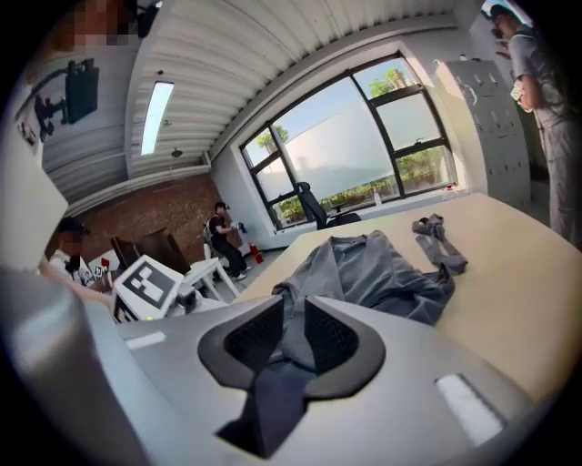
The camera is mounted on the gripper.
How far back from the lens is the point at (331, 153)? 203.8 cm.
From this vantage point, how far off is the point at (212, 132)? 212.3 cm.
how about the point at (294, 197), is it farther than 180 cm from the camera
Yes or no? Yes.
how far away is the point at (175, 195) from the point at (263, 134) 227.9 cm.
